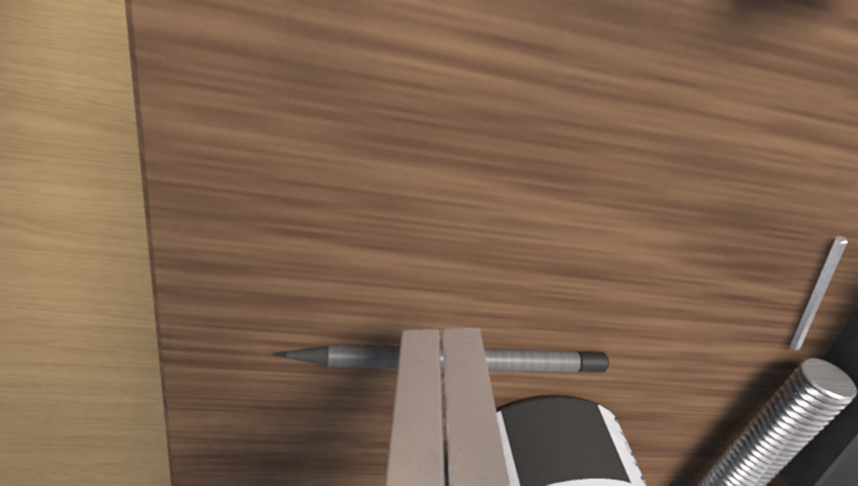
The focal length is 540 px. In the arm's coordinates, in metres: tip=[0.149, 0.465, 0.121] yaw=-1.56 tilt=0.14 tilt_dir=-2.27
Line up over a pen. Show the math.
Pen: pixel (493, 357)
Going straight down, the gripper lands at: (427, 270)
Error right in the picture ≈ 0.022 m
Error up in the picture ≈ -0.038 m
Picture right, in the arm's axes = (cos(yaw), sin(yaw)) = (cos(-1.56), sin(-1.56)) = (0.011, -1.000)
Picture up, in the arm's axes = (-sin(yaw), cos(yaw)) = (1.000, 0.011)
Move = error right · picture right + error up · picture up = 0.022 · (0.011, -1.000) + (-0.038) · (1.000, 0.011) = (-0.038, -0.022) m
Target = tip + move = (0.149, 0.465) + (-0.038, -0.022) = (0.111, 0.443) m
Distance to move = √((-0.038)² + (-0.022)²) = 0.044 m
Already lined up (within 0.02 m)? 0.044 ≥ 0.02, so no
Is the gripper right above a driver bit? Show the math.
Driver bit: pixel (818, 291)
Going straight down, the gripper lands at: (427, 270)
Error right in the picture ≈ 0.140 m
Error up in the picture ≈ -0.027 m
Picture right, in the arm's axes = (cos(yaw), sin(yaw)) = (cos(-1.56), sin(-1.56)) = (0.011, -1.000)
Picture up, in the arm's axes = (-sin(yaw), cos(yaw)) = (1.000, 0.011)
Move = error right · picture right + error up · picture up = 0.140 · (0.011, -1.000) + (-0.027) · (1.000, 0.011) = (-0.025, -0.140) m
Target = tip + move = (0.149, 0.465) + (-0.025, -0.140) = (0.124, 0.325) m
Distance to move = √((-0.025)² + (-0.140)²) = 0.142 m
Lined up (within 0.02 m)? 0.142 ≥ 0.02, so no
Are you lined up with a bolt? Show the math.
Bolt: pixel (781, 426)
Going straight down, the gripper lands at: (427, 270)
Error right in the picture ≈ 0.137 m
Error up in the picture ≈ -0.084 m
Picture right, in the arm's axes = (cos(yaw), sin(yaw)) = (cos(-1.56), sin(-1.56)) = (0.011, -1.000)
Picture up, in the arm's axes = (-sin(yaw), cos(yaw)) = (1.000, 0.011)
Move = error right · picture right + error up · picture up = 0.137 · (0.011, -1.000) + (-0.084) · (1.000, 0.011) = (-0.082, -0.138) m
Target = tip + move = (0.149, 0.465) + (-0.082, -0.138) = (0.067, 0.327) m
Distance to move = √((-0.082)² + (-0.138)²) = 0.161 m
Lined up (within 0.02 m)? 0.161 ≥ 0.02, so no
